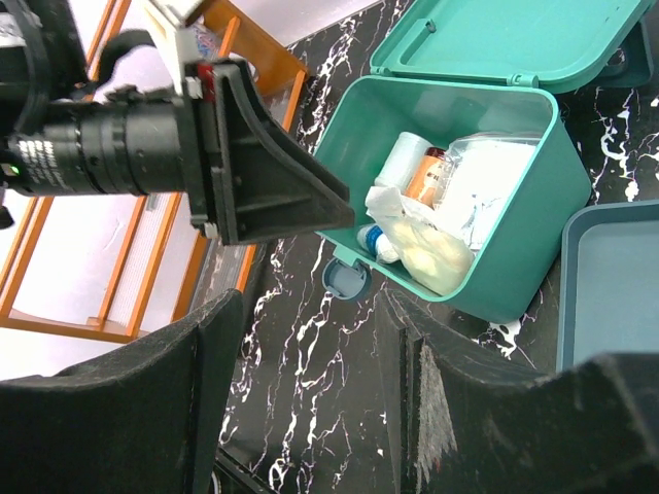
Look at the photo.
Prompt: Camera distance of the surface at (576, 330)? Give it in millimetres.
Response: 312mm

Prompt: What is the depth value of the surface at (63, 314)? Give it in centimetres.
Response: 67.5cm

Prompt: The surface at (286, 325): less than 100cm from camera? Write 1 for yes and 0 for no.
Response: 1

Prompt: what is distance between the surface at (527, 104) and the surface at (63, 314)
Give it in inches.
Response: 29.1in

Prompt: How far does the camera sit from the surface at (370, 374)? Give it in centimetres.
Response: 43.2cm

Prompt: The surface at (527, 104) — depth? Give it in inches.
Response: 11.0in

